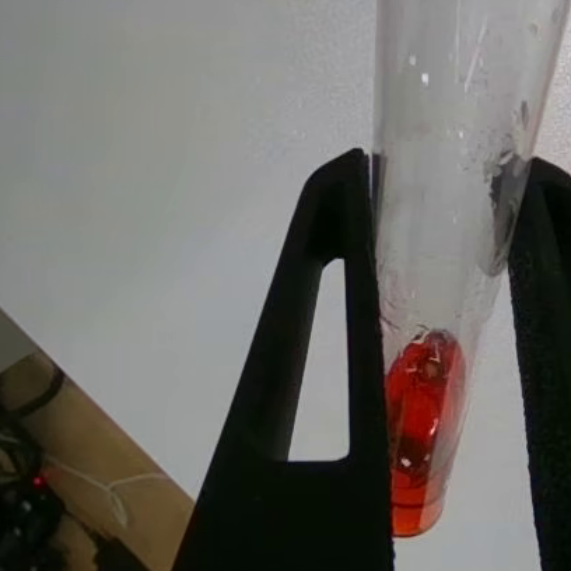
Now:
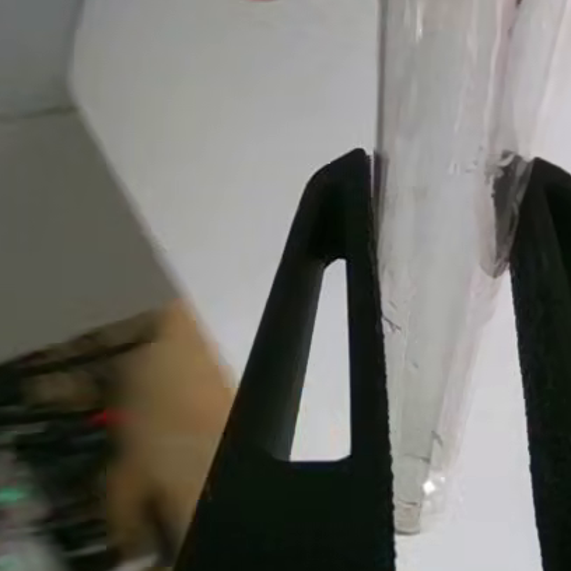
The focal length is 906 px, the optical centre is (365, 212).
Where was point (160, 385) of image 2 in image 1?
[86, 432]
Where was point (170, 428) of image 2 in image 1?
[108, 473]
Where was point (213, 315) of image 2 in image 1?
[53, 339]
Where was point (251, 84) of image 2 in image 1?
[7, 49]
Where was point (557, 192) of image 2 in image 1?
on the gripper
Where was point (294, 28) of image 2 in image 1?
out of view
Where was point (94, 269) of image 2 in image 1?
out of view
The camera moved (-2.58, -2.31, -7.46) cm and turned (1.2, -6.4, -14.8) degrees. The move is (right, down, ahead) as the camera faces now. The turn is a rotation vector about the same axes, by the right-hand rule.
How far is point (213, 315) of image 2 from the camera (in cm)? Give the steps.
Match in image 1: (53, 339)
Lens distortion: small
Corrected for the turn = (53, 339) rotated by (-1.2, 6.4, 14.8) degrees = (137, 285)
Shift in x = 137 - 213 = -76 px
Pixels from centre = 137 - 365 = -228 px
Depth = (focal length × move right - pixels from centre × move ahead) / shift = (906 × (-2.58) - (-228) × (-7.46)) / (-76) = (-2337.48 - 1700.88) / (-76) = -4038.36 / (-76) = 53.1 cm
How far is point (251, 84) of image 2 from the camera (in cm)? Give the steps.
Match in image 1: (7, 49)
Lens distortion: small
Corrected for the turn = (7, 49) rotated by (-1.2, 6.4, 14.8) degrees = (168, 4)
Shift in x = 168 - 251 = -83 px
Pixels from centre = 168 - 365 = -197 px
Depth = (focal length × move right - pixels from centre × move ahead) / shift = (906 × (-2.58) - (-197) × (-7.46)) / (-83) = (-2337.48 - 1469.62) / (-83) = -3807.1 / (-83) = 45.9 cm
